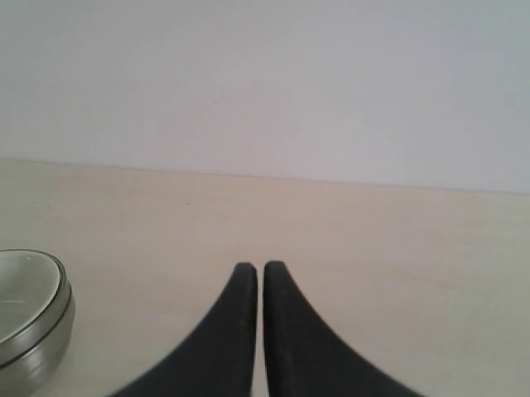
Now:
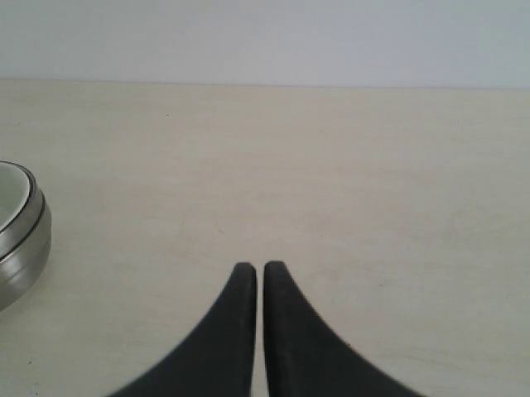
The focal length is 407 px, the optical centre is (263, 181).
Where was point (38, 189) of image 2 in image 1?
[67, 281]
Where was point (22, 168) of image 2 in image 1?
[54, 259]
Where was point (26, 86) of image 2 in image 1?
[59, 171]
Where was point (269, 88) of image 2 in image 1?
[287, 178]
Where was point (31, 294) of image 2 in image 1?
[47, 386]
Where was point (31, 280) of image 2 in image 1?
[51, 373]
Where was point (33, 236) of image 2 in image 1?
[58, 329]
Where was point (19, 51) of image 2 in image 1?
[57, 139]
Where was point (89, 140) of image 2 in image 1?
[114, 226]
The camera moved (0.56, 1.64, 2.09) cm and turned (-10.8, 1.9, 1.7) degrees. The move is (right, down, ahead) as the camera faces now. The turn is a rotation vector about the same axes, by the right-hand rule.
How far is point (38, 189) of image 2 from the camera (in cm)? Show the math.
Same point in image 1: (67, 281)
Lens distortion: small
Without the rotation = (67, 281) rotated by (10.8, -1.9, -1.7) degrees = (58, 209)
Disparity in x = 58 - 38 = 20 px
Pixels from centre = 58 - 263 = -205 px
Depth = (focal length * move right - pixels from centre * move ahead) / disparity = (407 * 0.56 - (-205) * 2.09) / 20 = (227.92 - (-428.45)) / 20 = 656.37 / 20 = 32.8 cm
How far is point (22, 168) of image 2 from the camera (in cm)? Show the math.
Same point in image 1: (54, 259)
Lens distortion: small
Without the rotation = (54, 259) rotated by (10.8, -1.9, -1.7) degrees = (42, 188)
Disparity in x = 42 - 22 = 20 px
Pixels from centre = 42 - 263 = -221 px
Depth = (focal length * move right - pixels from centre * move ahead) / disparity = (407 * 0.56 - (-221) * 2.09) / 20 = (227.92 - (-461.89)) / 20 = 689.81 / 20 = 34.5 cm
